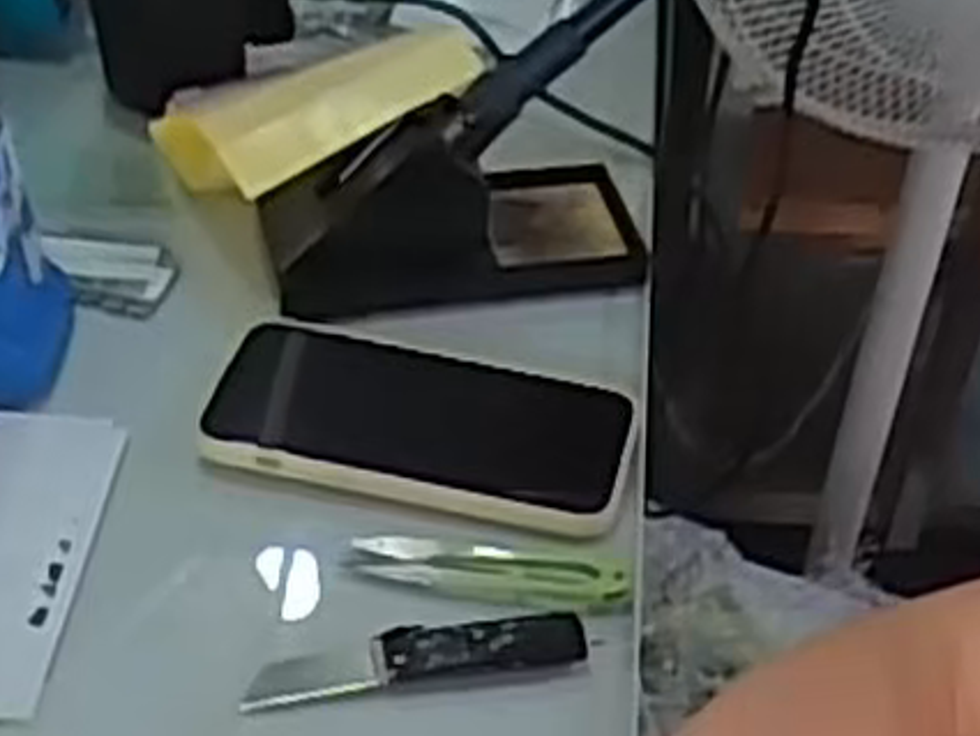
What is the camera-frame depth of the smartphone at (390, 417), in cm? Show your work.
Opposite edges: (216, 387), (627, 472)
Physical size across the view ≈ 16.2 cm
Apparent size = √((627 − 216)² + (472 − 387)²) = 420 px
Focal length ≈ 1690 px
Depth = focal length × physical size / apparent size = 1690 × 16.2 / 420 = 65.2 cm
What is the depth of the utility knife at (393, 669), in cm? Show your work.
Opposite edges: (248, 684), (586, 636)
Physical size across the view ≈ 11.7 cm
Apparent size = √((586 − 248)² + (684 − 636)²) = 341 px
Depth = focal length × physical size / apparent size = 1690 × 11.7 / 341 = 58.0 cm
